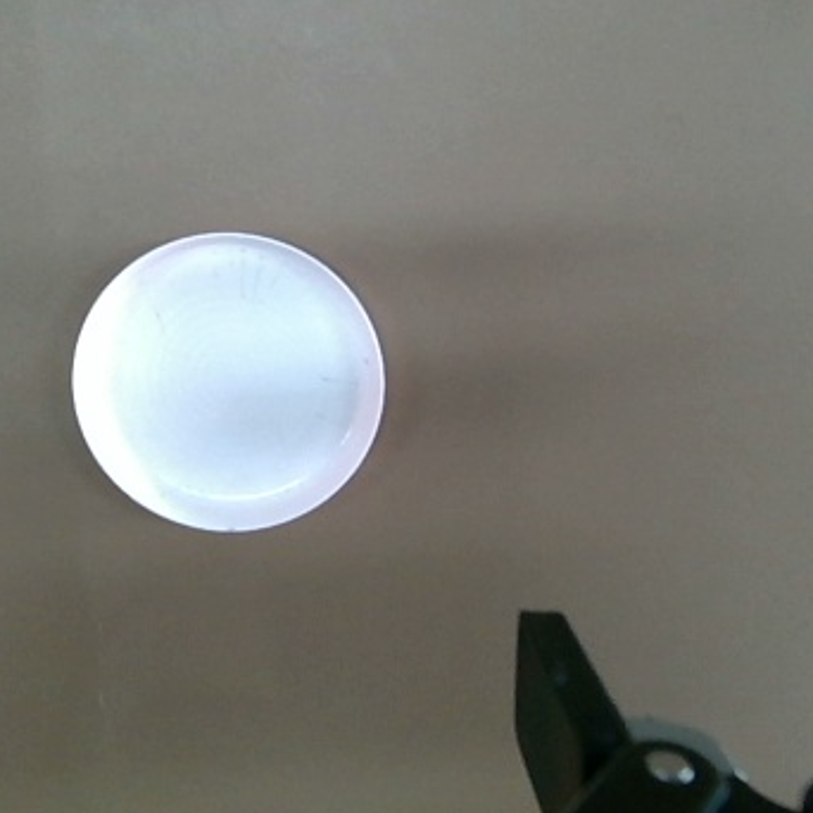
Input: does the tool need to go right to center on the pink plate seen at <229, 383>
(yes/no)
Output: no
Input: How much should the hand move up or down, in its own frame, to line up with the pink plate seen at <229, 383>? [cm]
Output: 3.8 down
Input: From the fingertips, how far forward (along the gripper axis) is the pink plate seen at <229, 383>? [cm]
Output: 39.7
